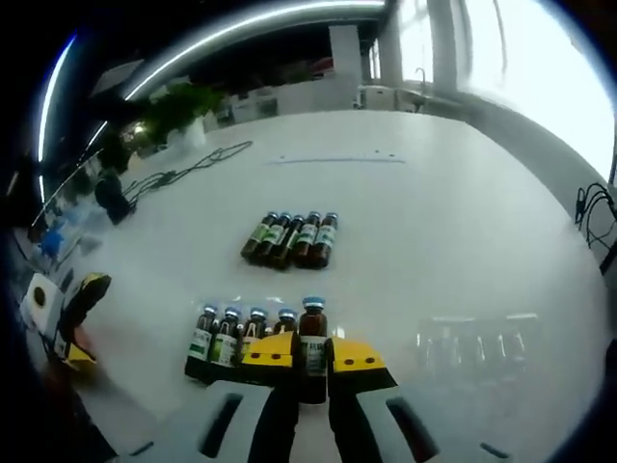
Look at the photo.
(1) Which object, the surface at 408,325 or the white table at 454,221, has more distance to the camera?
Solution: the white table at 454,221
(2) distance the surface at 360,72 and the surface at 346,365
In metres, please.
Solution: 4.351 metres
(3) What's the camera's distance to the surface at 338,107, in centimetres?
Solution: 100.2 centimetres
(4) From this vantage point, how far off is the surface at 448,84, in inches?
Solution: 48.0 inches
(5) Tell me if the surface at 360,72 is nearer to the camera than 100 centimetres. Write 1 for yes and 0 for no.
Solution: 0
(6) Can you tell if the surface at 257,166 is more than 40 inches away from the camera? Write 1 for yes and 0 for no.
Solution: 0
